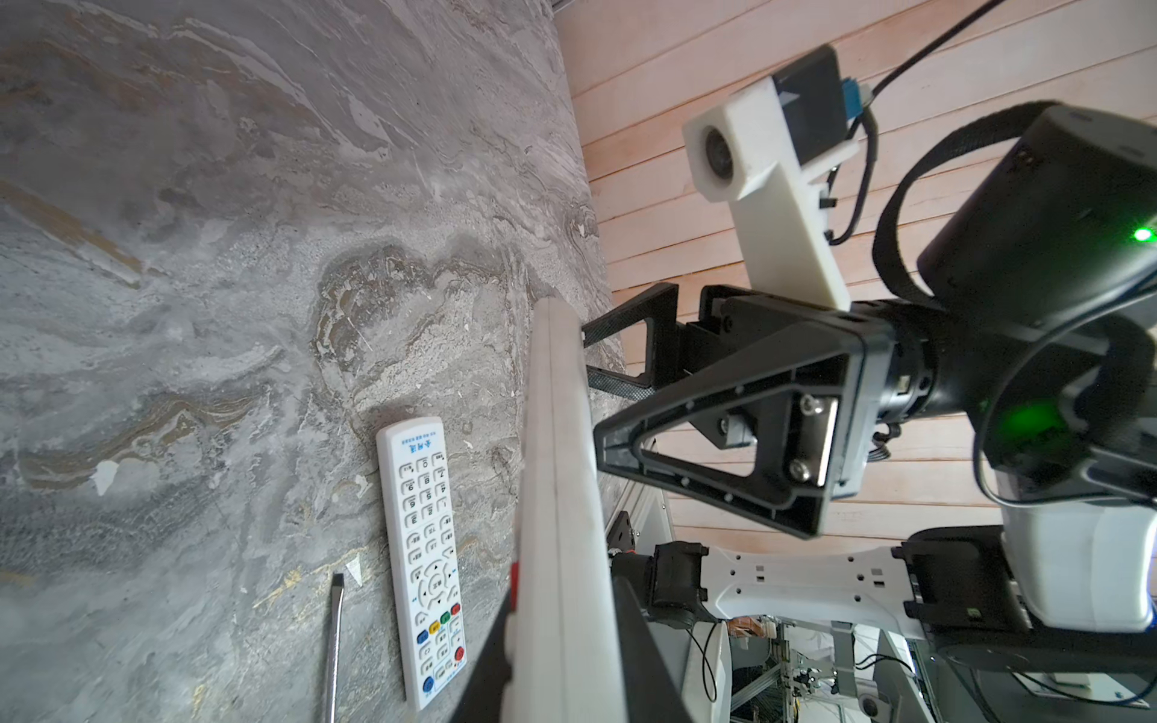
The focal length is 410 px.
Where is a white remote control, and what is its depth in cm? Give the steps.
Location: (411, 443)
Opposite edges: (408, 420), (439, 691)
Size in the image = √((439 - 408)² + (691 - 420)²) = 273 px
True size ≈ 18.2 cm
Depth = focal length · true size / size in the image = 410 · 18.2 / 273 = 27.3 cm
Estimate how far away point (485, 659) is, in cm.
7.0
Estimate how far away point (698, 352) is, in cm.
21.9
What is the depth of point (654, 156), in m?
0.666
